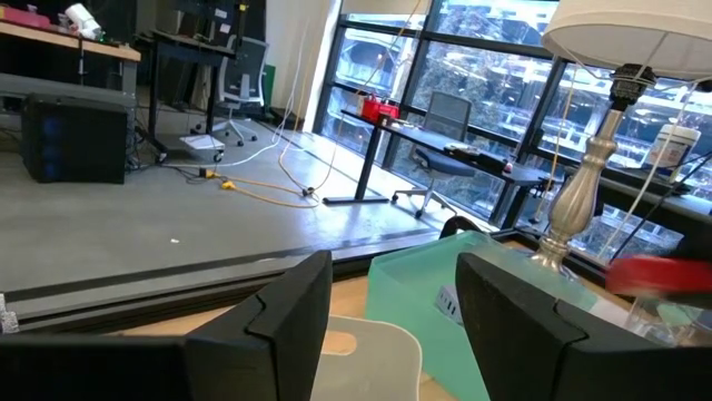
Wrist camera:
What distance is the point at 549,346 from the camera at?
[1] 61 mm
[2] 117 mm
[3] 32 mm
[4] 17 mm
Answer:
[1]
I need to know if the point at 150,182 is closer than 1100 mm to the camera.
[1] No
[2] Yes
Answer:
[1]
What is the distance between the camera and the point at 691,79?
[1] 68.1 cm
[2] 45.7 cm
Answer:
[2]
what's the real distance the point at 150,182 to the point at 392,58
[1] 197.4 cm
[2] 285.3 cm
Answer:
[2]
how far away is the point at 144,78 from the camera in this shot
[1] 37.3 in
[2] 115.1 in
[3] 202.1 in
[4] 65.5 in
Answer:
[2]
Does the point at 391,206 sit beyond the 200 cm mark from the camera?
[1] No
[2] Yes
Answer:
[2]
